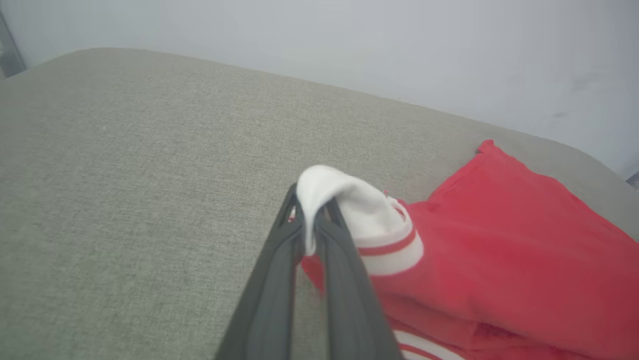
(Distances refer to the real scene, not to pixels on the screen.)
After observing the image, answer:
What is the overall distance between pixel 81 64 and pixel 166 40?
278 millimetres

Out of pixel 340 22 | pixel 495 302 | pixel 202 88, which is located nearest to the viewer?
pixel 495 302

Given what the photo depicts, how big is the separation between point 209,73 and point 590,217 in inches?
21.74

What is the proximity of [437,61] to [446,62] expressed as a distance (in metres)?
0.02

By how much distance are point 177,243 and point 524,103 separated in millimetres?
858

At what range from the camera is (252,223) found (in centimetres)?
18.8

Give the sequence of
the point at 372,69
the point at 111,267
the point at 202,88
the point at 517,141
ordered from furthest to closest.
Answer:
1. the point at 372,69
2. the point at 517,141
3. the point at 202,88
4. the point at 111,267

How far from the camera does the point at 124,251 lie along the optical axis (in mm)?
153

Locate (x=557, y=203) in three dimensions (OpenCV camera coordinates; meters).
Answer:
(0.287, 0.040, 0.281)

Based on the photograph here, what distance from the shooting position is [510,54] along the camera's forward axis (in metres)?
0.57

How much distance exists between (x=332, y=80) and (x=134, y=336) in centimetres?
59.8

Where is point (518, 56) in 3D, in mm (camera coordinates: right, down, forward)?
(491, -278, 579)

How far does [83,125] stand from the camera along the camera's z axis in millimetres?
228

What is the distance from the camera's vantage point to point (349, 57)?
22.90 inches

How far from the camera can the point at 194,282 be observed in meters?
0.15

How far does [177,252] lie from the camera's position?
0.527 ft

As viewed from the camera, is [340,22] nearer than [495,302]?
No

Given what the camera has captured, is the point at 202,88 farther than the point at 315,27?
No

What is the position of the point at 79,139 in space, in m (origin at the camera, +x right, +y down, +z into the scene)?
(-0.218, -0.028, 0.214)

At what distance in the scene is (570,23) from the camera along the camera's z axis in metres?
0.53

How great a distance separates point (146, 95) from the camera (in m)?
0.29

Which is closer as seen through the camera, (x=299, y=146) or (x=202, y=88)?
(x=299, y=146)

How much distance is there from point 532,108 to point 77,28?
3.897ft
